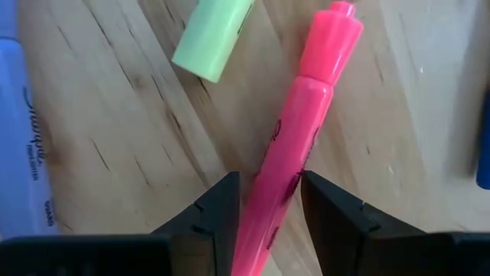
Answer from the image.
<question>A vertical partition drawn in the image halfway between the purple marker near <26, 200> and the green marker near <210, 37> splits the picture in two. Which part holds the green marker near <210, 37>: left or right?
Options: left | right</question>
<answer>right</answer>
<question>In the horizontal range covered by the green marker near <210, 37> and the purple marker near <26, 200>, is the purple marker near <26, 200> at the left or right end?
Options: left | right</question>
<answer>left</answer>
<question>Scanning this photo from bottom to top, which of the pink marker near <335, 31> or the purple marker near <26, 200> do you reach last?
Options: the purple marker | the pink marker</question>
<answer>the pink marker</answer>
